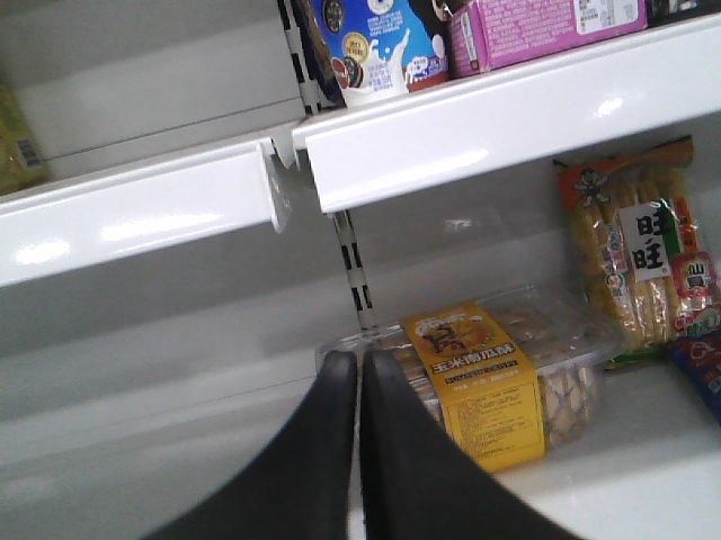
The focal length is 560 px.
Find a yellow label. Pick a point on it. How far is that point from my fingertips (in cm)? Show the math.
Where the fingertips would meet: at (362, 391), depth ≈ 12.0 cm
Yellow label: at (484, 379), depth ≈ 39.1 cm
Forward = object depth − fingertip depth = 39.1 − 12.0 = 27.1 cm
Right of the fingertips ≈ 8.6 cm
Down from the fingertips ≈ 5.9 cm
Straight-line distance = √(forward² + right² + down²) = √(27.1² + 8.6² + 5.9²) = 29.0 cm
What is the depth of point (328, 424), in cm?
8.6
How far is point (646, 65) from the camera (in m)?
0.19
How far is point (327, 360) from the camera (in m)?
0.11
